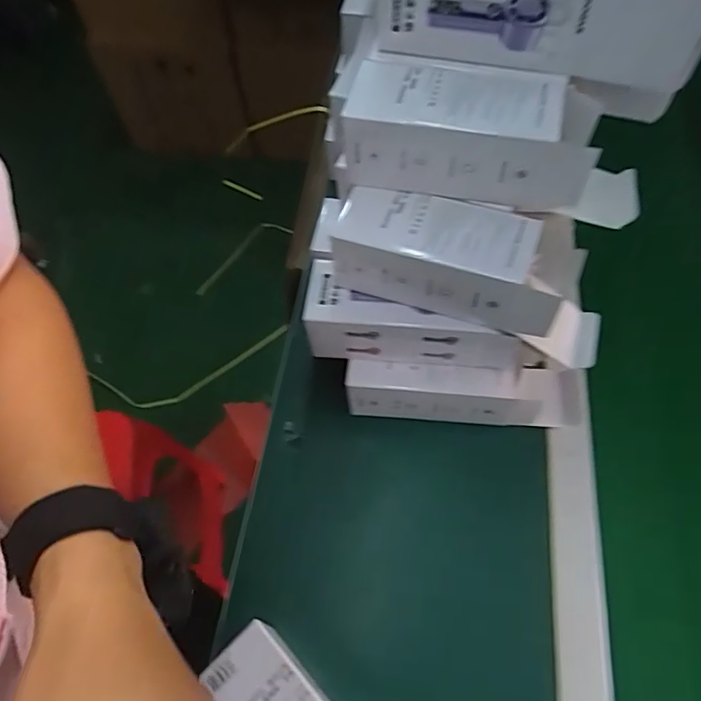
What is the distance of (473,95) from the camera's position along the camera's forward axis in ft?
1.41

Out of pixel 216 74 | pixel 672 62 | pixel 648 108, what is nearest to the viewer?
pixel 672 62

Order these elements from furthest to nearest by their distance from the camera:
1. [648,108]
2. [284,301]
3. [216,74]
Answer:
[284,301]
[216,74]
[648,108]

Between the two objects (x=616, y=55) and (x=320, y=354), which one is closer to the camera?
(x=616, y=55)

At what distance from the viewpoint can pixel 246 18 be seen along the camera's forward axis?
143.0cm

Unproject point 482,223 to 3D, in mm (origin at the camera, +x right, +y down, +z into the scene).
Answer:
(109, -104, 444)

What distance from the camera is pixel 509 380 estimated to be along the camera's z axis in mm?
523

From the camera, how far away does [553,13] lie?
1.296 ft

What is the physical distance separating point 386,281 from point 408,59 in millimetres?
183

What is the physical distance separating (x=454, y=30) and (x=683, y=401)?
1027mm

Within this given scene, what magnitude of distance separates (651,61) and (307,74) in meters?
1.38

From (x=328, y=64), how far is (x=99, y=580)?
158.1 centimetres

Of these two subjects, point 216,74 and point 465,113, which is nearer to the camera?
point 465,113

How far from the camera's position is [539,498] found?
56.2cm

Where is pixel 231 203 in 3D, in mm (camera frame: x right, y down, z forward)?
(-426, -525, 1933)

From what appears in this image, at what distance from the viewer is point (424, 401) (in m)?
0.54

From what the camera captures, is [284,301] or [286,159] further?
[284,301]

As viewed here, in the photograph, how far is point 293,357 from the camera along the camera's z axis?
2.088 ft

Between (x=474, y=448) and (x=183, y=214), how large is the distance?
1753mm

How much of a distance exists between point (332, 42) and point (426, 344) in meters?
1.25

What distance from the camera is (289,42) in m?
1.50

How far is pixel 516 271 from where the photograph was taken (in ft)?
1.42

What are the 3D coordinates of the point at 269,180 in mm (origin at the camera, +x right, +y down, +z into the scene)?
(-263, -550, 1752)
